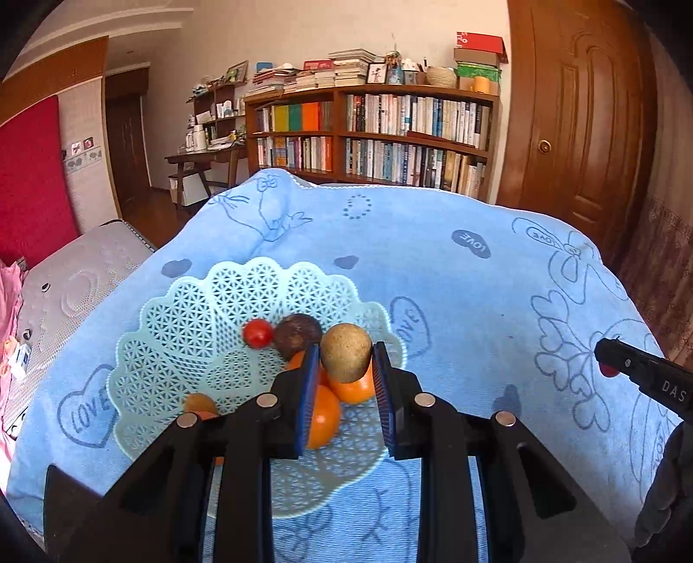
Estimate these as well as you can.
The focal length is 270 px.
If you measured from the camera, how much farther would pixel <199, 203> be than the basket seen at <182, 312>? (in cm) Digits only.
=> 243.7
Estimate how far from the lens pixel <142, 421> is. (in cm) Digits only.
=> 12.6
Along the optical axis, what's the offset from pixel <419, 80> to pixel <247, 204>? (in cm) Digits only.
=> -60.7
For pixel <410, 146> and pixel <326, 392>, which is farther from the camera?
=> pixel <410, 146>
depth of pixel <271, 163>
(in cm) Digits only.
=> 172.4
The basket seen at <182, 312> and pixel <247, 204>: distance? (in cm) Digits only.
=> 19.1
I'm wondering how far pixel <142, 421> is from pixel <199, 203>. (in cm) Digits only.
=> 311.6
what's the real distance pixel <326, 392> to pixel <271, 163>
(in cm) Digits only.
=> 189.3
